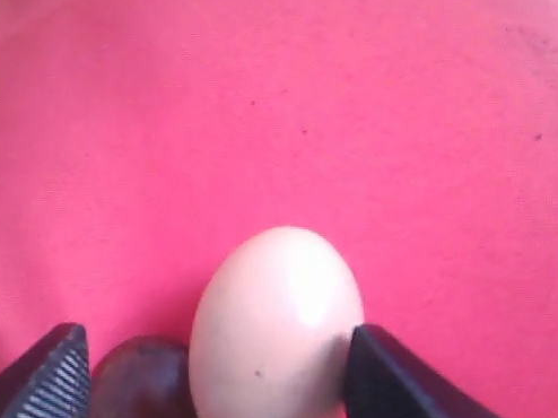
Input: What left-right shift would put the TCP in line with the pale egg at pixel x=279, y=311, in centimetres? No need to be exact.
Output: right 1cm
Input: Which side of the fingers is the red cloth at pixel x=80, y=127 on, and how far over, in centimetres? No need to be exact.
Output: left 4cm
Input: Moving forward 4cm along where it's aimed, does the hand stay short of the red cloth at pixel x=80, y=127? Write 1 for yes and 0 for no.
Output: 1
